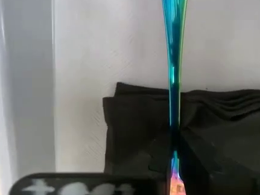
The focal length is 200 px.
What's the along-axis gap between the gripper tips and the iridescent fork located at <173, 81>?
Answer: 1.7cm from the fingertips.
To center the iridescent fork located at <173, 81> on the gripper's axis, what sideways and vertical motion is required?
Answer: Slide 0.2cm left and 2.6cm up.
